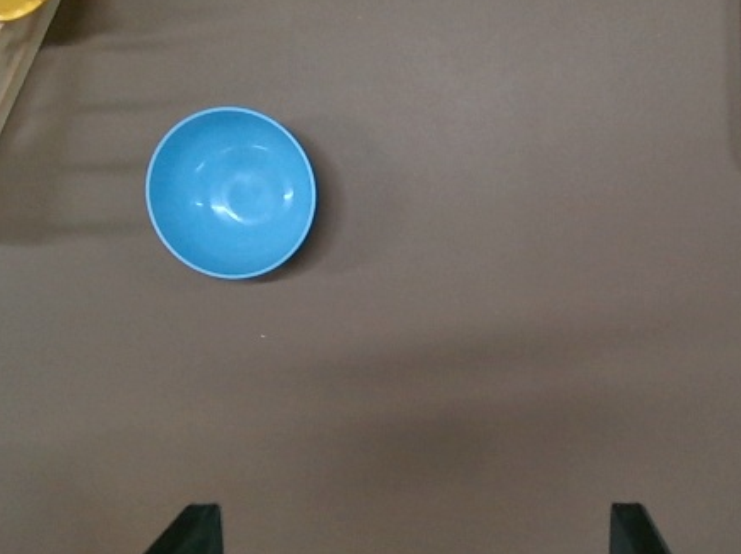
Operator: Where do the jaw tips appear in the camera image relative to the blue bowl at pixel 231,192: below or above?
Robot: below
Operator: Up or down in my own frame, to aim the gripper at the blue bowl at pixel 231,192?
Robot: up
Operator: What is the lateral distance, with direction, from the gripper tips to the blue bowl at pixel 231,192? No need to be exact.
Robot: 18 cm left
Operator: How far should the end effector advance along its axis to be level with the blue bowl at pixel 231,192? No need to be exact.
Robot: approximately 40 cm
